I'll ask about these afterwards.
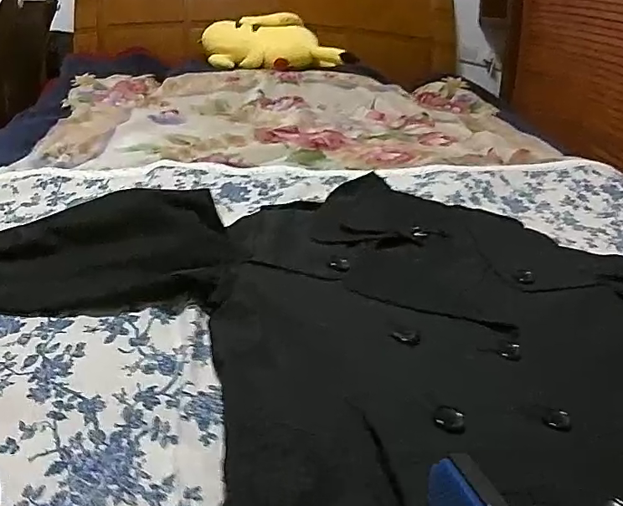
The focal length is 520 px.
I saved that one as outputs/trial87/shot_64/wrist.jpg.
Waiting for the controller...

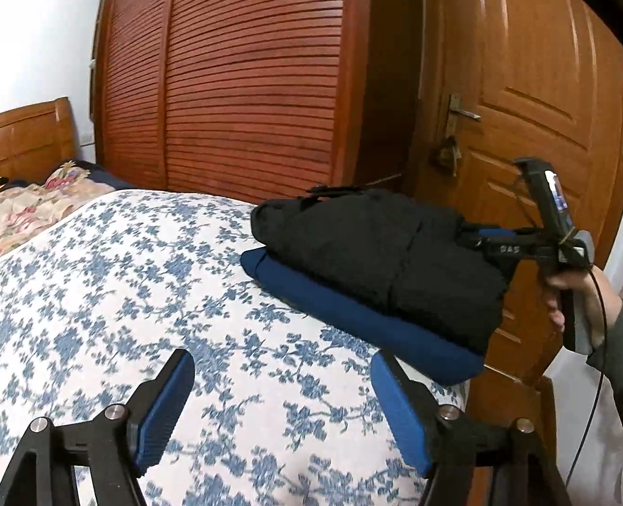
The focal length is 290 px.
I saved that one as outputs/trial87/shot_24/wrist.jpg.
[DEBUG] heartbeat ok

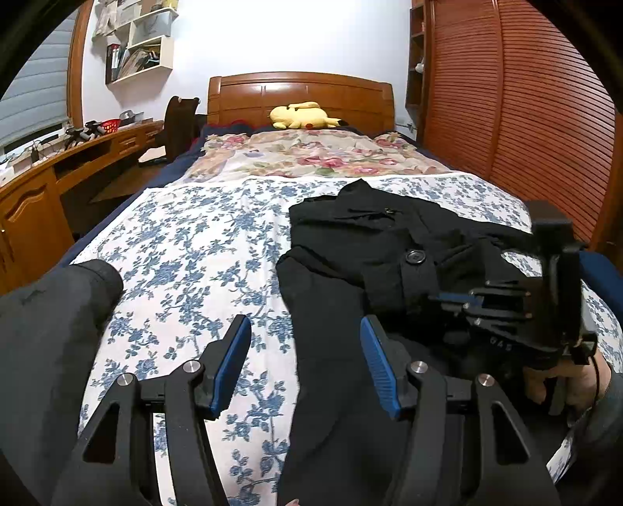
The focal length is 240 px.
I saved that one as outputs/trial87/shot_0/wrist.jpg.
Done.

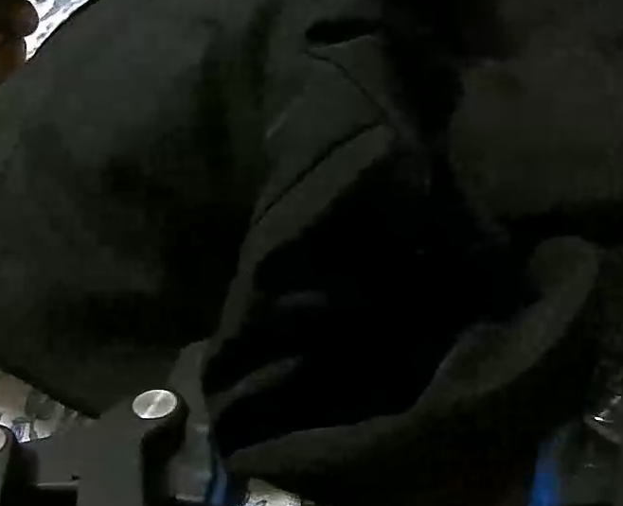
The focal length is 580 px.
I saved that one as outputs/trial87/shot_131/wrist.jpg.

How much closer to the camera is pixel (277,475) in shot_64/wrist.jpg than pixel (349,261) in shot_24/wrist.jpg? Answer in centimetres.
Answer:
5.6
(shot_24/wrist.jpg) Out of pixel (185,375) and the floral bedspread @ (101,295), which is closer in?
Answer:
pixel (185,375)
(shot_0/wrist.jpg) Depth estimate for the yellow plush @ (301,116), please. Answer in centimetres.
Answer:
141.9
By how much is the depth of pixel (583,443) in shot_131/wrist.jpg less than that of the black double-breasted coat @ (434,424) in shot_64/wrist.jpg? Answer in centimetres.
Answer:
24.8
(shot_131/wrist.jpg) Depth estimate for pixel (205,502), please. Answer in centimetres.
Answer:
7.3
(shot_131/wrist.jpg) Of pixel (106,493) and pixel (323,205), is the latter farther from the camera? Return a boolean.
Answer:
True
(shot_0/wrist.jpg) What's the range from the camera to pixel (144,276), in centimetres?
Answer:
32.7
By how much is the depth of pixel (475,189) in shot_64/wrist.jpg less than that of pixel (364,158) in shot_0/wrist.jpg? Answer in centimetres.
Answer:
22.3
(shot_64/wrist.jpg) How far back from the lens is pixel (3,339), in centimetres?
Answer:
36.6
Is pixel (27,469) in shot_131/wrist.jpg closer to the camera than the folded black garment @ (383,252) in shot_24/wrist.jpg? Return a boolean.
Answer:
True
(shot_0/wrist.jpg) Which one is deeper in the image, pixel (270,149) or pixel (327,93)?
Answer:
pixel (327,93)
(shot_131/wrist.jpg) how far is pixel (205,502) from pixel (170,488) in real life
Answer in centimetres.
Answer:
0.6
